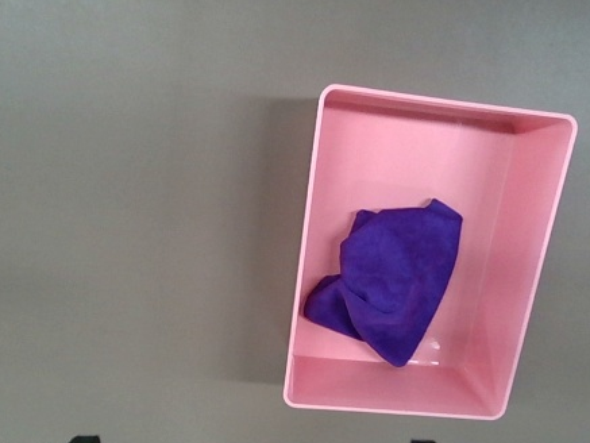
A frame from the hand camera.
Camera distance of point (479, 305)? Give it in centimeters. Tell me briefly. In camera coordinates, point (479, 305) has a depth of 61.2 cm.
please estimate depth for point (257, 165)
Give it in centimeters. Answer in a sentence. The distance from the camera to point (257, 165) comes out to 56.9 cm.
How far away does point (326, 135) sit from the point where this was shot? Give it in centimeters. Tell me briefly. Looking through the camera, point (326, 135) is about 56.6 cm away.
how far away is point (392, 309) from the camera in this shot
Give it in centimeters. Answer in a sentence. Seen from the camera, point (392, 309) lies at a depth of 55.6 cm.
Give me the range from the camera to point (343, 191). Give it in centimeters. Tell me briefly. Point (343, 191) has a depth from the camera of 58.1 cm.
